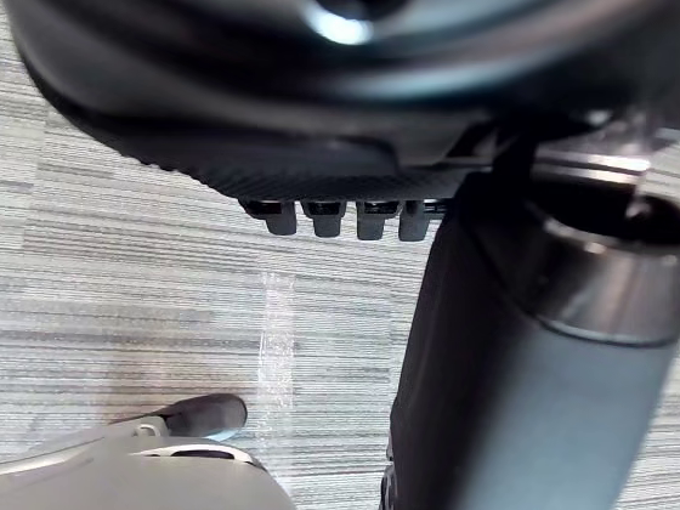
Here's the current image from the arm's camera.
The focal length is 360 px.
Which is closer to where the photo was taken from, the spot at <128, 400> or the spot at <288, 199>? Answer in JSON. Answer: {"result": "spot at <288, 199>"}
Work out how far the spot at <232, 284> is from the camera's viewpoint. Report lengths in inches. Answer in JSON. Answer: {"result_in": 20.9}
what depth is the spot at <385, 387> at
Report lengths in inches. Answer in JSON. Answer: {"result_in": 22.1}
